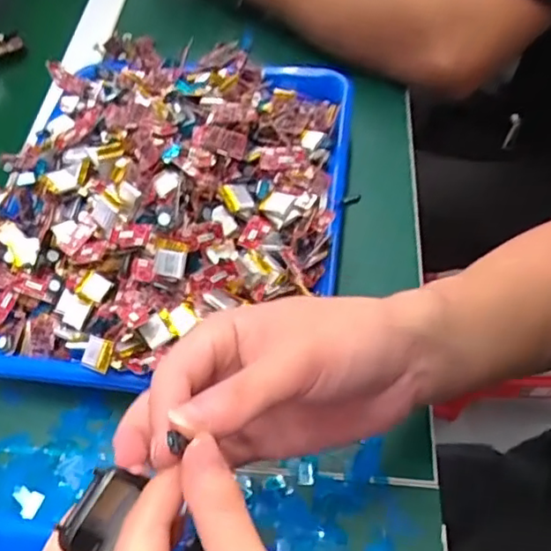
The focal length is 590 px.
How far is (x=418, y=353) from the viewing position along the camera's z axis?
268mm

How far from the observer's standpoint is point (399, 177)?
26.55 inches

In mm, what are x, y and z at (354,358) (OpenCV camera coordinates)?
(31, 34, 240)

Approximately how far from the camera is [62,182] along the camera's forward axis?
414 millimetres

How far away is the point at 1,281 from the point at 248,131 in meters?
0.201

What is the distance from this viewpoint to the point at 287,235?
0.405m

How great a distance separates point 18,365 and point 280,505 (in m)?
0.183

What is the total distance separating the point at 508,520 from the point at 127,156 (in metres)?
0.369

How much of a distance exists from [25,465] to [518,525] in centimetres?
34.3

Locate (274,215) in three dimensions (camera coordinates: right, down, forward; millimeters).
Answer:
(-2, -37, 409)

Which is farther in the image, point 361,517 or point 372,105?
point 372,105

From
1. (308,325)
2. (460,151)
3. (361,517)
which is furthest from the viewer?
(460,151)

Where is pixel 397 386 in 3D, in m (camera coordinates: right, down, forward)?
(0.054, 0.051, 0.265)

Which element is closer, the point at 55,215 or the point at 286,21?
the point at 55,215

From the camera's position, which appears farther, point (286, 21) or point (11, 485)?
point (286, 21)

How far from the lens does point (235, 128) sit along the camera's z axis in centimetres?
43.5

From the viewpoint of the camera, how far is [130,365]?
0.337 meters

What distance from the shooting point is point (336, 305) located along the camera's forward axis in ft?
0.869

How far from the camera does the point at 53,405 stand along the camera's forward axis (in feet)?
1.195

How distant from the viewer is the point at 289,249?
39.3 centimetres

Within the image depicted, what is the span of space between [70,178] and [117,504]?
26.7 centimetres

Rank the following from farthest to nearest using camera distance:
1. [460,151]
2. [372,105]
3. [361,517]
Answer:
[460,151]
[372,105]
[361,517]

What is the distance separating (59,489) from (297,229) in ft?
0.735
